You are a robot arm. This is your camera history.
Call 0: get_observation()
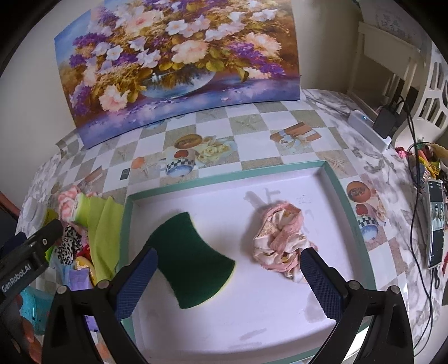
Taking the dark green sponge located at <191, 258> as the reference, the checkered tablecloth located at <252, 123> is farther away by 0.14 m.
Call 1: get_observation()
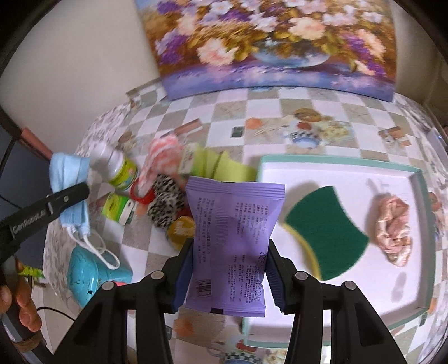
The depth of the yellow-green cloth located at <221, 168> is 0.25 m.
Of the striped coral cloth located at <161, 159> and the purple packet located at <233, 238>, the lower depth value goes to the purple packet.
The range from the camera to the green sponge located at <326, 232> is 0.16 m.
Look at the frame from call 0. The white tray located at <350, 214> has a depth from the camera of 0.18 m.
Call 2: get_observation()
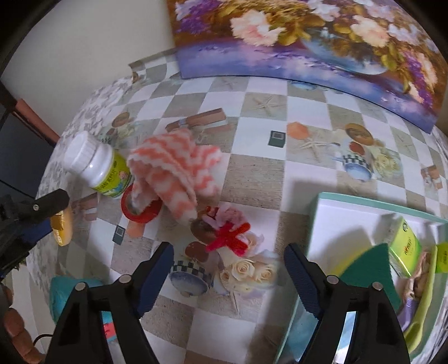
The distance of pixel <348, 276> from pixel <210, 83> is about 0.35 m.
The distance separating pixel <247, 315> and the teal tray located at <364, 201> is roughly 0.17 m.
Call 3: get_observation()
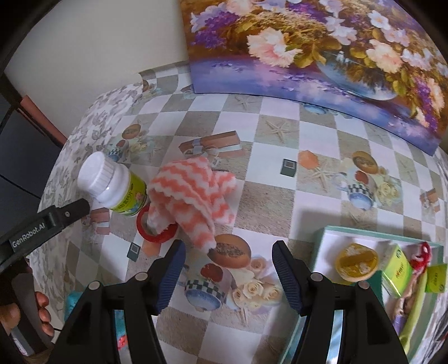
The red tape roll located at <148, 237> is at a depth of 0.20 m.
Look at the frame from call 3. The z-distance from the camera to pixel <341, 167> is 0.21 m.
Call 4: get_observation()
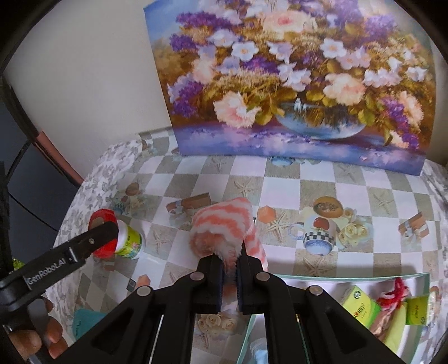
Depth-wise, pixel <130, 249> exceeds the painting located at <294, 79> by 0.04 m.
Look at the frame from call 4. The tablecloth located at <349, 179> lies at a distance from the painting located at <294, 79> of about 0.20 m.
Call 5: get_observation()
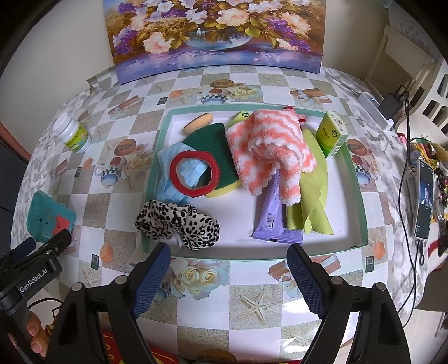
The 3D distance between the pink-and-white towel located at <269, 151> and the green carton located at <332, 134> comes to 0.14 m.
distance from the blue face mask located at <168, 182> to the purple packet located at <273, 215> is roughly 0.13 m
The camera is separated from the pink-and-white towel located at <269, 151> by 0.15 m.
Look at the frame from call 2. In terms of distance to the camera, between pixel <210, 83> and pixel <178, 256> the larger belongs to pixel <210, 83>.
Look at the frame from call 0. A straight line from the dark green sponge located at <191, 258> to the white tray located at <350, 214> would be 0.20 m long.
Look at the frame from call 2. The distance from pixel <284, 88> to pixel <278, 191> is 0.19 m.
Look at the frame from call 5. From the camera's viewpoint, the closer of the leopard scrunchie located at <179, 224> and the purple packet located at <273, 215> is the leopard scrunchie.
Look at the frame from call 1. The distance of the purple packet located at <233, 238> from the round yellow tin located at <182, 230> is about 0.13 m.
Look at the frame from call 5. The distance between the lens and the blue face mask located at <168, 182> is 0.20 m.
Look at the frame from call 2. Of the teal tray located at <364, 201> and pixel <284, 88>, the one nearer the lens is the teal tray located at <364, 201>.
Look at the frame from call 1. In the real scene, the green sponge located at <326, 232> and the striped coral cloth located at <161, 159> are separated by 0.23 m, point to point.
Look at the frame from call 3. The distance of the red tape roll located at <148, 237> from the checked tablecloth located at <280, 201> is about 0.17 m.
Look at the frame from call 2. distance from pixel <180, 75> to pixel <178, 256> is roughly 0.36 m
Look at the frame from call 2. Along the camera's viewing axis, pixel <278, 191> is 0.18 m out.
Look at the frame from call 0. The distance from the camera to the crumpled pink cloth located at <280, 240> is 0.17 m.
